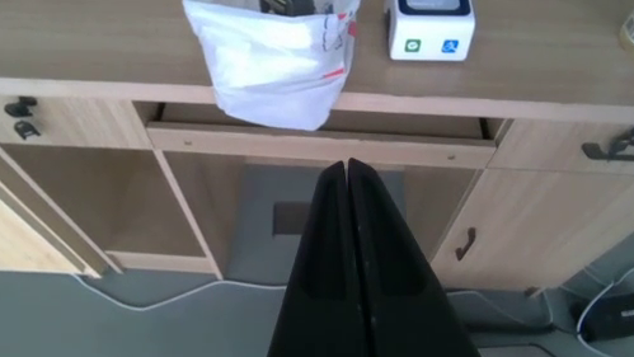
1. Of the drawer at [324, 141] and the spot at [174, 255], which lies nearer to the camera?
drawer at [324, 141]
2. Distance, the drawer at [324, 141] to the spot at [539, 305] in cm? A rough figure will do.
85
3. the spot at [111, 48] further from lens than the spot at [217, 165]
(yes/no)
No
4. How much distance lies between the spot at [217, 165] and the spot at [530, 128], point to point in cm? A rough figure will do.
68
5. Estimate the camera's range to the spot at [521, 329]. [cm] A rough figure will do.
107
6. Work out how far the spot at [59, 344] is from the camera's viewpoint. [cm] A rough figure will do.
103
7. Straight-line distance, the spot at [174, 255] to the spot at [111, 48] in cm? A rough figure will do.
62
